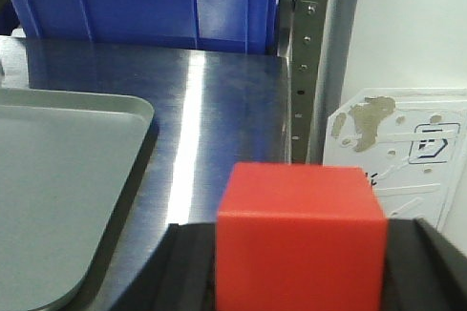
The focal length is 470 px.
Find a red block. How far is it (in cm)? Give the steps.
Position in the image: (302, 227)
Endpoints: (216, 261), (382, 267)
Size in pixels = √((382 − 216)² + (267 − 261)²) = 166 px
Physical size ≈ 3.2 cm
Depth = focal length × physical size / size in pixels = 470 × 3.2 / 166 = 9.1 cm
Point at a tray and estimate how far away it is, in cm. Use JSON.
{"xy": [64, 148], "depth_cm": 41.2}
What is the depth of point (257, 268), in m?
0.091
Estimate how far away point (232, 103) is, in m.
0.500
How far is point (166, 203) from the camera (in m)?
0.375
